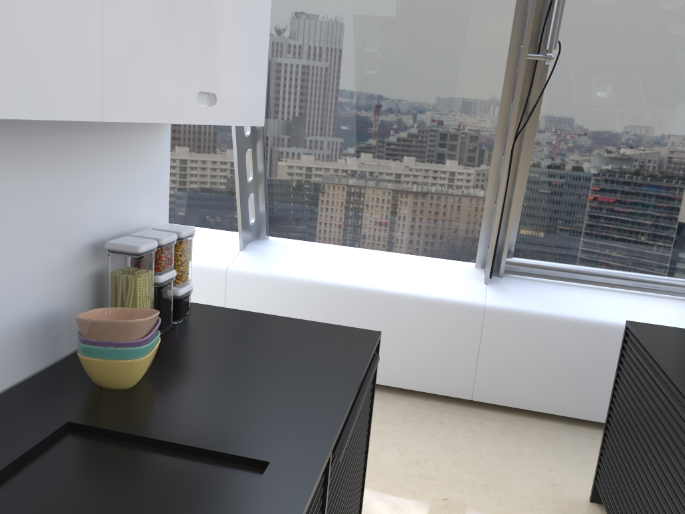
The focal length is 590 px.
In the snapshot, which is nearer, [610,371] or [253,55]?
[253,55]

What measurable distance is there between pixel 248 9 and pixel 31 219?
2.81ft

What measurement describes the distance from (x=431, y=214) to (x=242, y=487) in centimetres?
273

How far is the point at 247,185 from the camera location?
12.1 feet

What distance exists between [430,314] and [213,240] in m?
1.50

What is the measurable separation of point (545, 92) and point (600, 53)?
1.05ft

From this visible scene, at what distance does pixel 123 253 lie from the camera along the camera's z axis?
5.49ft

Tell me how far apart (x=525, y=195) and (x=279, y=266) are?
1.53 meters

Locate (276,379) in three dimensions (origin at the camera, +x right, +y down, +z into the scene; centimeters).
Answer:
(-18, 34, 163)

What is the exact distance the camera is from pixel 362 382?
1794 millimetres

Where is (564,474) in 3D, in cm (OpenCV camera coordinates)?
(107, 105, 286)

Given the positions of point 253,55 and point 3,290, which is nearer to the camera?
point 3,290

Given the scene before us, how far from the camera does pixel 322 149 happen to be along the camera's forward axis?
366cm

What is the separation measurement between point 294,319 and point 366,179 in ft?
5.72

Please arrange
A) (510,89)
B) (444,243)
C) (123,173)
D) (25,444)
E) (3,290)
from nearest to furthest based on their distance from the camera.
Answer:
(25,444) → (3,290) → (123,173) → (510,89) → (444,243)

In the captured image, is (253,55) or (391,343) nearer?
(253,55)

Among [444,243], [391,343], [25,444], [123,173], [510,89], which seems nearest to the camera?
[25,444]

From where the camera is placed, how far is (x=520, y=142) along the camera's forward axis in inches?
129

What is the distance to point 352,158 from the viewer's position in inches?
143

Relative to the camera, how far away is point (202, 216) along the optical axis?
4089 millimetres

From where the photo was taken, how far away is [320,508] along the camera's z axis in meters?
1.35

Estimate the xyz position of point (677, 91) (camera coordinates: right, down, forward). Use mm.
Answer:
(1732, -857, 3069)

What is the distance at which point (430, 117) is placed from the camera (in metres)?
3.42
